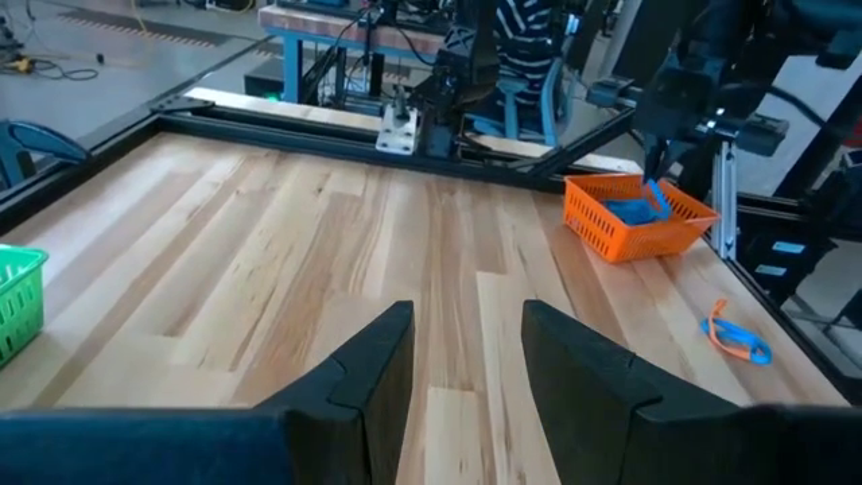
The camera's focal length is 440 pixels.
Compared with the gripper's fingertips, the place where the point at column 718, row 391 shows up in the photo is lower.
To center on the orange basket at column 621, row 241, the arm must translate right.
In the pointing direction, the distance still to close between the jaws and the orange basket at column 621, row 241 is 335mm.
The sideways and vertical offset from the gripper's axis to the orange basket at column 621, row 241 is 185mm right and 96mm down.
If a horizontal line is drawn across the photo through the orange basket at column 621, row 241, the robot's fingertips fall below it.
